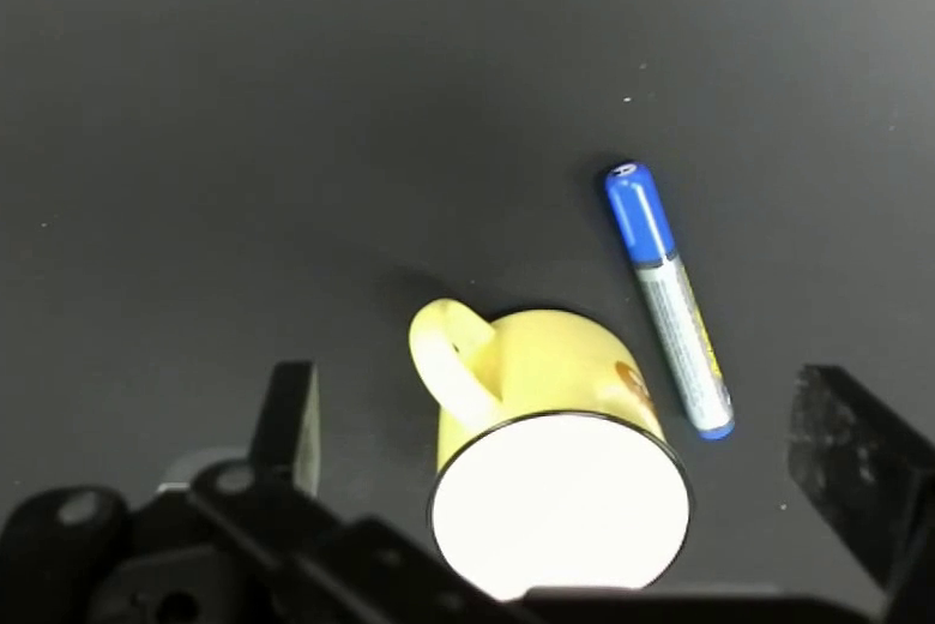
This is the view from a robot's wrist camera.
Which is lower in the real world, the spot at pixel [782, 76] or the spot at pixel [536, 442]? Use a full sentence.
The one that's lower is the spot at pixel [782, 76].
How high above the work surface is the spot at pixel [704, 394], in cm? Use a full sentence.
The spot at pixel [704, 394] is 1.7 centimeters above the work surface.
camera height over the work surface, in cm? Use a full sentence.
The camera is 33.1 centimeters above the work surface.
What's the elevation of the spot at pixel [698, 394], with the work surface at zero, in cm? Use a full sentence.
The spot at pixel [698, 394] is 1.7 centimeters above the work surface.
